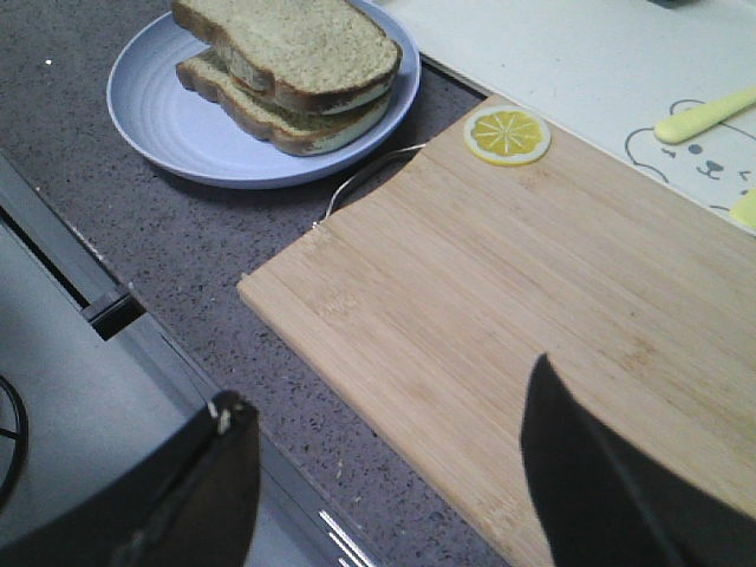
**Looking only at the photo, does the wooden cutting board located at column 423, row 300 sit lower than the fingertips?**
no

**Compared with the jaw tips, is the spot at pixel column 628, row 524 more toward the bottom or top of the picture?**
bottom

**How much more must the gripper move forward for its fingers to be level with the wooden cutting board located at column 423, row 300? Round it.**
20 cm

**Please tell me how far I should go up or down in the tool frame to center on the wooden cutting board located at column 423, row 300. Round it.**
6 cm down

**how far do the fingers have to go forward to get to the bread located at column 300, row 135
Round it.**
30 cm

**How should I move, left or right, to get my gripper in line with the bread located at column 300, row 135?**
left

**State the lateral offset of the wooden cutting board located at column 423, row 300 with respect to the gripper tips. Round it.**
2 cm to the right

